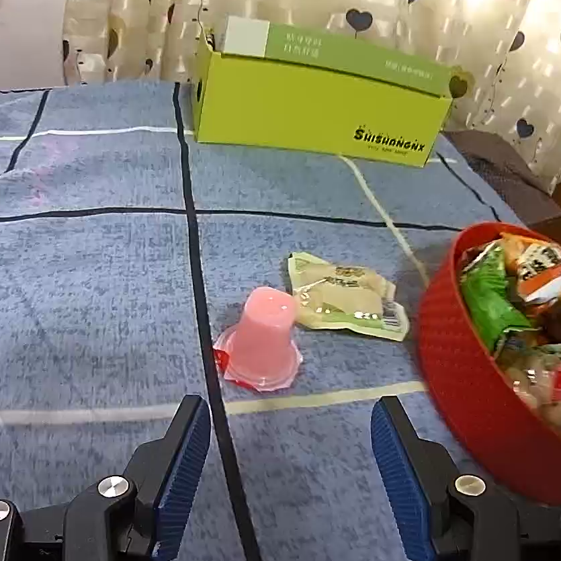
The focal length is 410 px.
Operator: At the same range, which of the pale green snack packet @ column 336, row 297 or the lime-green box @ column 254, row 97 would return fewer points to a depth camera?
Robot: the pale green snack packet
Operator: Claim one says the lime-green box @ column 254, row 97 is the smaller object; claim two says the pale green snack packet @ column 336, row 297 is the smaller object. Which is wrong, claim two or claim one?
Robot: claim one
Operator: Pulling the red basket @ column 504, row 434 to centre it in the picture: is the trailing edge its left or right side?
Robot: right
